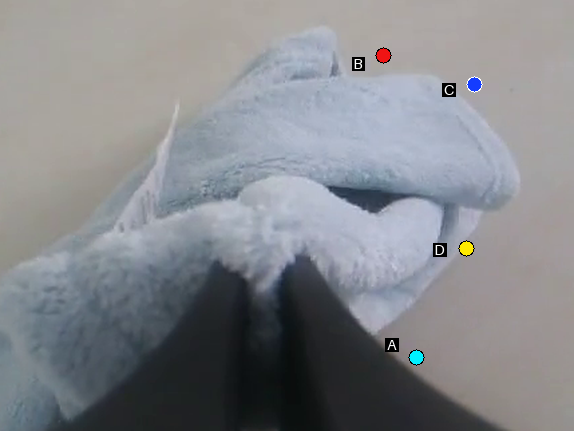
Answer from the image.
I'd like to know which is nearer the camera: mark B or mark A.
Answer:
mark A
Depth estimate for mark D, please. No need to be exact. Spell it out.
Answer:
forty-one centimetres
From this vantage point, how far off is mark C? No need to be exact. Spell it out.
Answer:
forty-six centimetres
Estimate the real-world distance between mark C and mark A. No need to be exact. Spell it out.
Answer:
nineteen centimetres
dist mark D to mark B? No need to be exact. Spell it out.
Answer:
fifteen centimetres
